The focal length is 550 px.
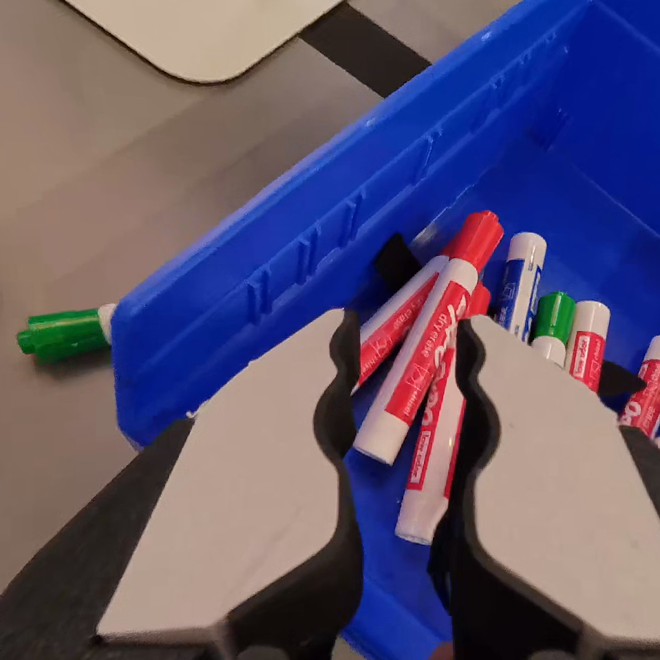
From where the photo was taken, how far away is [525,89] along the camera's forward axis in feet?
0.888

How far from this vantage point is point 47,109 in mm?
290

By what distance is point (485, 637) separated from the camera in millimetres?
69

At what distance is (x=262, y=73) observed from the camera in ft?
1.055

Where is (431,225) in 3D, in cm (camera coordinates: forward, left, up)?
(28.5, -5.5, 5.3)

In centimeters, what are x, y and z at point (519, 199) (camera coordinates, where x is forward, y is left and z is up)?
(30.7, -10.9, 7.3)

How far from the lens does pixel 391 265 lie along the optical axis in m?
0.252

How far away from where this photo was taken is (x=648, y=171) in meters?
0.295

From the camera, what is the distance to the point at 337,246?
0.209m

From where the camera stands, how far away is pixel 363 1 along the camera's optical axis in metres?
0.361

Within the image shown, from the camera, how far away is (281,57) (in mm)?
329

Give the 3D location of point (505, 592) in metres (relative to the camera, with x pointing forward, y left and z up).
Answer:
(0.063, -0.022, -0.032)
